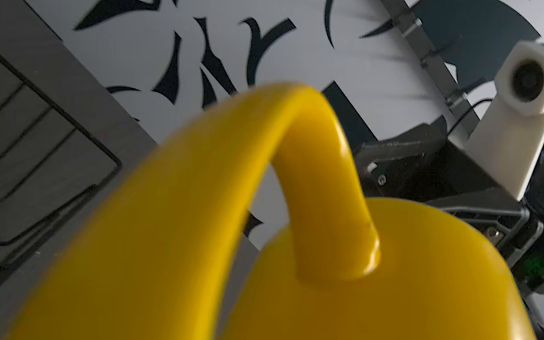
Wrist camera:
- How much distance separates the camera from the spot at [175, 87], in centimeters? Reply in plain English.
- From the lens, the spot at [175, 87] is about 76.6 cm away.
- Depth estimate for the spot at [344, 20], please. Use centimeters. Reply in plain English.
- The spot at [344, 20] is at a depth of 65.5 cm.
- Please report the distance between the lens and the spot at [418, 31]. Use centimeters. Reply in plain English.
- From where the picture was taken, the spot at [418, 31] is about 60.3 cm away.
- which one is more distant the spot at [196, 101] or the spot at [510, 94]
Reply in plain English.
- Between the spot at [196, 101] and the spot at [510, 94], the one lying at greater depth is the spot at [196, 101].
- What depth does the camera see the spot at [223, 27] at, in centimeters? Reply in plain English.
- Looking through the camera, the spot at [223, 27] is about 71.3 cm away.
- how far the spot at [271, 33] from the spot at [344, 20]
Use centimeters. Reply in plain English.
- The distance from the spot at [271, 33] to the spot at [344, 20] is 12.7 cm.
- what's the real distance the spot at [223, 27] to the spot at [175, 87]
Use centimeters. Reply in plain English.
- The distance separating the spot at [223, 27] and the spot at [175, 87] is roughly 13.5 cm.
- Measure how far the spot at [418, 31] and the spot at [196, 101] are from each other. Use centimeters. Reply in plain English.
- The spot at [418, 31] and the spot at [196, 101] are 40.9 cm apart.
